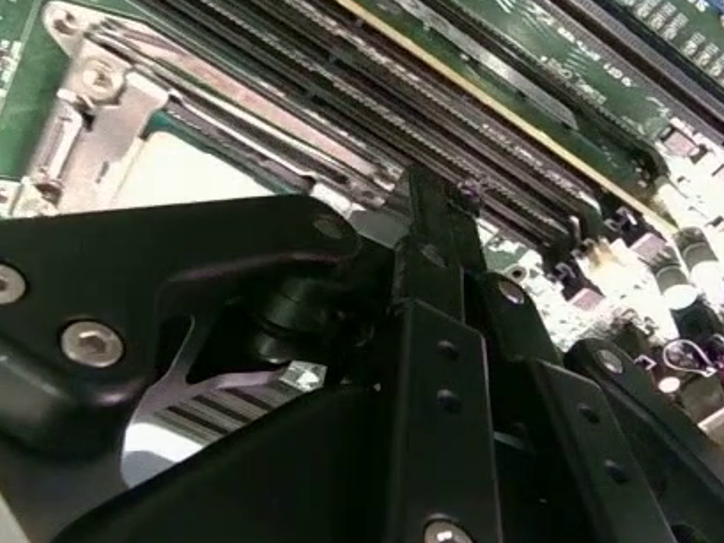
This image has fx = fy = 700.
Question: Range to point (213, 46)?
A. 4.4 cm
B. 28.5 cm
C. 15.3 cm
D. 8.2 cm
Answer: C

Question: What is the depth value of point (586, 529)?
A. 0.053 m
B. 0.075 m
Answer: B

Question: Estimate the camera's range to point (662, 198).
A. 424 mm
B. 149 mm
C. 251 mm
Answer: B

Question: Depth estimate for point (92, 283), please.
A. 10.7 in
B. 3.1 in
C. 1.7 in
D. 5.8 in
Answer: B

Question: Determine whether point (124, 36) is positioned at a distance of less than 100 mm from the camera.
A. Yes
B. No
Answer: B

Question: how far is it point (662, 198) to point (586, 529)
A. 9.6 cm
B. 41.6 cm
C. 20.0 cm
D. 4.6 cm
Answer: A

